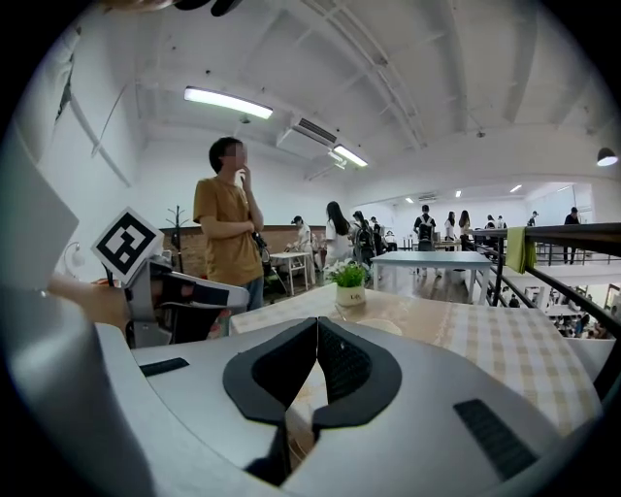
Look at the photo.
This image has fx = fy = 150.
- Give a pixel on a small potted plant, and its distance along the optical axis in feet.
- <348, 281>, 1.7 ft
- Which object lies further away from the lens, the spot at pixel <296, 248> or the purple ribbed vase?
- This photo doesn't show any purple ribbed vase.
